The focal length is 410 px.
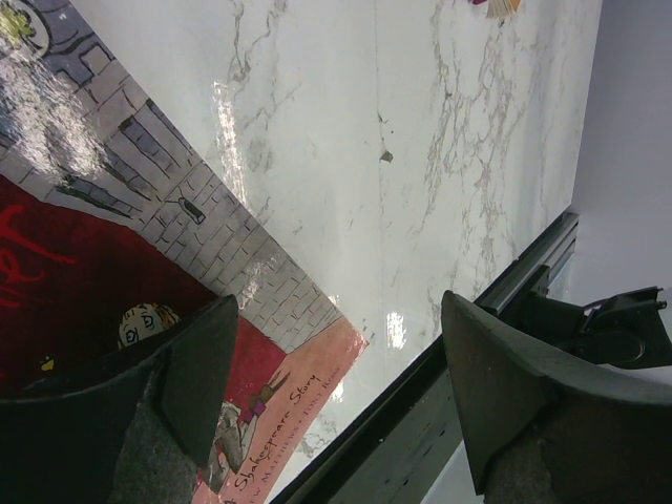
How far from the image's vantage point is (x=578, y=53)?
19.21 inches

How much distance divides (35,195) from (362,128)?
141mm

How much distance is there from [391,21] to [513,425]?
19.1 centimetres

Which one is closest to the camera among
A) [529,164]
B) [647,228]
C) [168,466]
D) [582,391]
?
[582,391]

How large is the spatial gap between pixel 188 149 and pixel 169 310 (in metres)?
0.052

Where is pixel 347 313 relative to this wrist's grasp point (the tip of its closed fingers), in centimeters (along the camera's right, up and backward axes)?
(0.4, -1.4, -7.4)

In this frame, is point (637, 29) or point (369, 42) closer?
point (369, 42)

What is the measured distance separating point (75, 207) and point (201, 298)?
50mm

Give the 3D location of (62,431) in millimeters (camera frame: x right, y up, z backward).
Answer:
(-40, -25, -58)

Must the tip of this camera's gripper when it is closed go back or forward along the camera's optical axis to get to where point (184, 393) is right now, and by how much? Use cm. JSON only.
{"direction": "back", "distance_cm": 4.9}

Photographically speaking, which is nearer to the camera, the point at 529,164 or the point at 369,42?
the point at 369,42

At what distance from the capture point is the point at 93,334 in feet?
0.383

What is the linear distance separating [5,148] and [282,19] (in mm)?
102

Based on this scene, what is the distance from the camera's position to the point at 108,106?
108 mm

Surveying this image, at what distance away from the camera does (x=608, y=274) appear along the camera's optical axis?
2.324ft

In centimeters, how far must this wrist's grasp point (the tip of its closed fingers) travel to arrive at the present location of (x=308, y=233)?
4.8

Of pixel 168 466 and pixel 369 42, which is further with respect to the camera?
pixel 369 42

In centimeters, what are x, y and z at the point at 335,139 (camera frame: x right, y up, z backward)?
(-0.3, 5.3, -18.7)

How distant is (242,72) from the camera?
0.470ft

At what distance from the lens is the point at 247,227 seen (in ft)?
0.489

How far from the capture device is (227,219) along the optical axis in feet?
0.467

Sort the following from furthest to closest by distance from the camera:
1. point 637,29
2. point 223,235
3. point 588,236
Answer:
point 588,236 → point 637,29 → point 223,235

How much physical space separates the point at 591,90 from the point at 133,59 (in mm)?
695

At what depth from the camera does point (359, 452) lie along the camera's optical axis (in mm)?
270

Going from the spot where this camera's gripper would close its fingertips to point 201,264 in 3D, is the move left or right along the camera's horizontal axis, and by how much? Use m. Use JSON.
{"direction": "left", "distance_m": 0.046}

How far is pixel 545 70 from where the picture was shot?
405 millimetres

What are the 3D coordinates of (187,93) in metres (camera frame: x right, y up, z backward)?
(-0.049, 0.051, -0.130)
